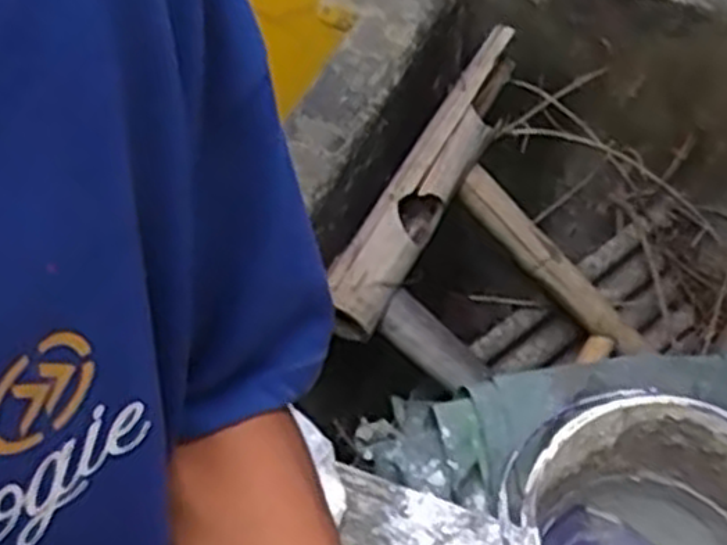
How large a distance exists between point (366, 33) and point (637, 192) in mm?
513

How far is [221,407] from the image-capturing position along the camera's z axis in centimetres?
41.9

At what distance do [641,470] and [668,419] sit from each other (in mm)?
80

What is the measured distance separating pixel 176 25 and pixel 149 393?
0.429ft

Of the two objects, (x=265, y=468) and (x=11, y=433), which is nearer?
(x=11, y=433)

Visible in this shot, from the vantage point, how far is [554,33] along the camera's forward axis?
4.426 ft

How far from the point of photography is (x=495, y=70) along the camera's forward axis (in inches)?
51.82

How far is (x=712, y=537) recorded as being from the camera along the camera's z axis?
731mm

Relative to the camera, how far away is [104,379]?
0.318 metres

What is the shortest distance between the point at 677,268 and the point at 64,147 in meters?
1.443

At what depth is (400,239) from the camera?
3.774ft

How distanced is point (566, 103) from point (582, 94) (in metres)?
0.029

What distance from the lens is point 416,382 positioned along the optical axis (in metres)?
1.341

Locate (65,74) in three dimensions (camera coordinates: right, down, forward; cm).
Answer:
(-7.6, -5.1, 25.2)

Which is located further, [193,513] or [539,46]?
[539,46]

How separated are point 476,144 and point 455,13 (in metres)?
0.211

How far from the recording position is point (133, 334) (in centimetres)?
32.1

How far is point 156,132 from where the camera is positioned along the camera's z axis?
0.288m

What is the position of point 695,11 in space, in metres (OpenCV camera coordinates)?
(0.438, -0.345, 1.234)

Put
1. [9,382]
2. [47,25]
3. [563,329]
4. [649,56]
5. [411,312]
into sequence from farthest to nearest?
[563,329]
[649,56]
[411,312]
[9,382]
[47,25]

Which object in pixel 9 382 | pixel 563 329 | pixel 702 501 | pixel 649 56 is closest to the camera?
pixel 9 382

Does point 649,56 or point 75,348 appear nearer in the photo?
point 75,348

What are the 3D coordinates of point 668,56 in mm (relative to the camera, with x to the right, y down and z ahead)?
(422, -300, 1298)
